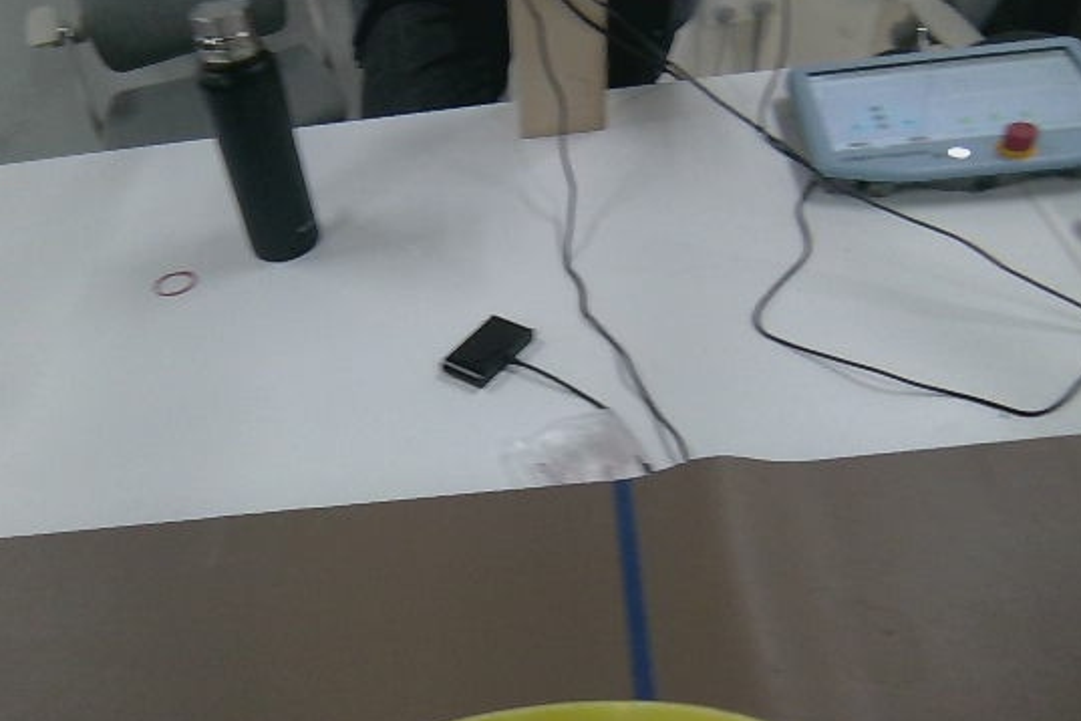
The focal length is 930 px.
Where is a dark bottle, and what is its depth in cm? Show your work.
Location: (242, 89)
Opposite edges: (219, 139), (288, 118)
Span in pixels = sqrt((288 - 219)^2 + (139 - 118)^2) = 72 px
Actual span: about 6.3 cm
Depth = focal length * actual span / span in pixels = 930 * 6.3 / 72 = 81.4 cm
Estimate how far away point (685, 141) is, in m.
0.951
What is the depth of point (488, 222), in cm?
89.3
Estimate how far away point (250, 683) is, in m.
0.473
